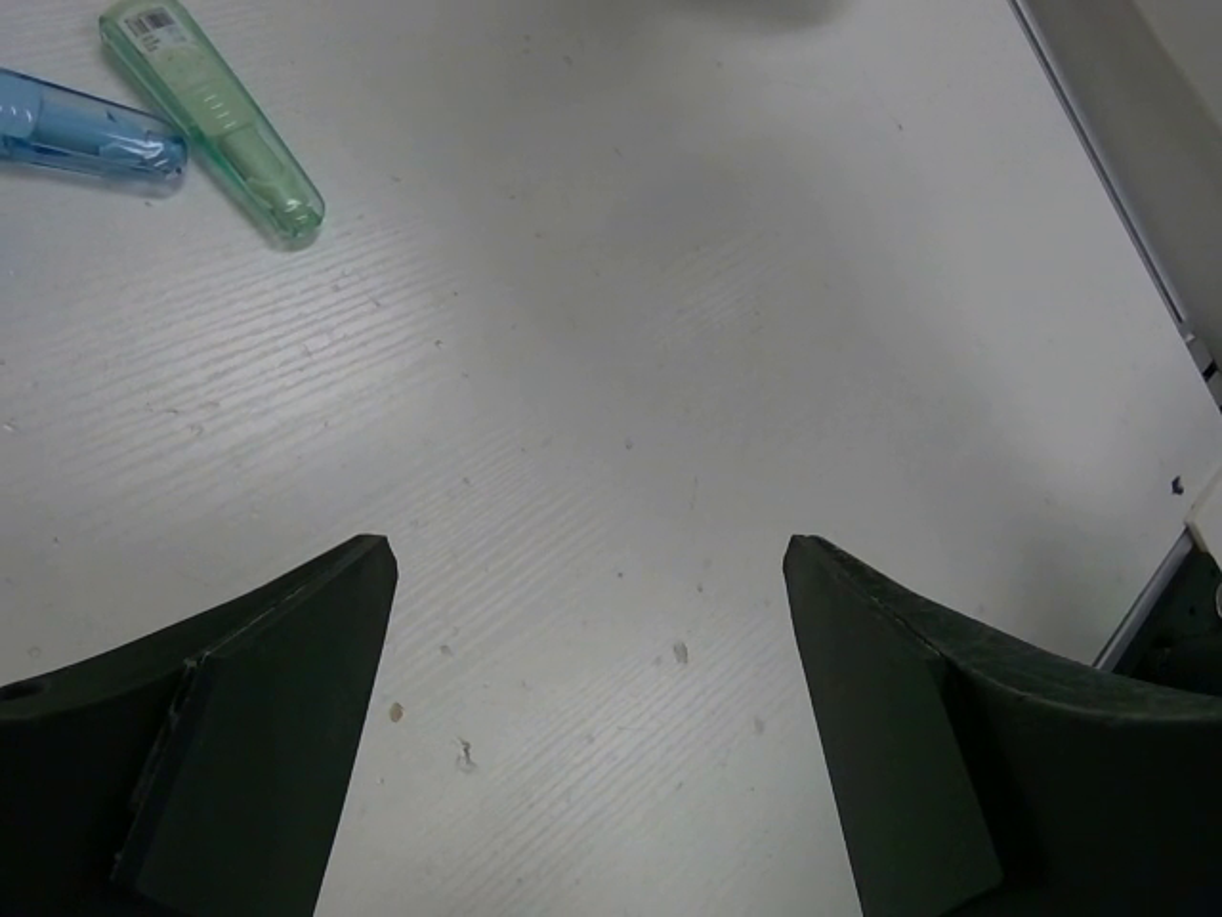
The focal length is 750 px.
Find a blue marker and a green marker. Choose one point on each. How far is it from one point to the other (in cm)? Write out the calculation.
Blue marker: pixel (52, 125), depth ≈ 21.3 cm
Green marker: pixel (155, 37), depth ≈ 23.0 cm
Gap across the image ≈ 4.0 cm
Depth gap = 23.0 - 21.3 = 1.7 cm
Distance = √(gap across the image² + depth gap²) = √(4.0² + 1.7²) = 4.3 cm
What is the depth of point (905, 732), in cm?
8.9
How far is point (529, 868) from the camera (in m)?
0.246
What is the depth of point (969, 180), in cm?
44.1
